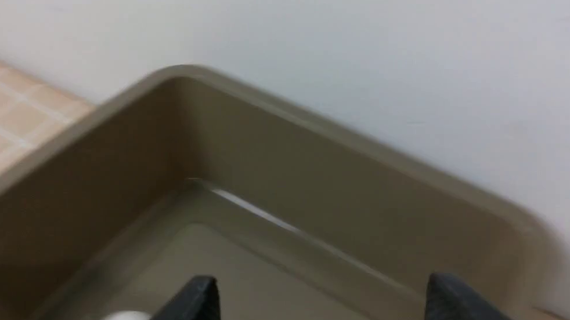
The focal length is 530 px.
camera range to the spot at pixel (134, 157) = 37.7 cm
estimated depth of the spot at pixel (417, 23) = 29.0 cm
the spot at pixel (340, 199) farther than the spot at pixel (505, 8) by = 11.7 cm
the spot at pixel (387, 265)-the spot at pixel (444, 313) closer to camera = the spot at pixel (444, 313)
